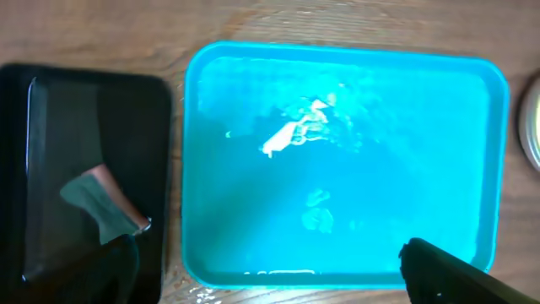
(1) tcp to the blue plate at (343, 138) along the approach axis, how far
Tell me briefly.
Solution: 258 millimeters along the approach axis.
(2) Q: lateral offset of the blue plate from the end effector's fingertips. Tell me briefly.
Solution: 95 millimeters to the right, roughly.
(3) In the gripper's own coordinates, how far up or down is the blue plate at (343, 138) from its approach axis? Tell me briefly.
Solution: It's 68 millimeters down.
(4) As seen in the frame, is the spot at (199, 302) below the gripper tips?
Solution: Yes.
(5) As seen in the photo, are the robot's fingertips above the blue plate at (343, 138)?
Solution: No.
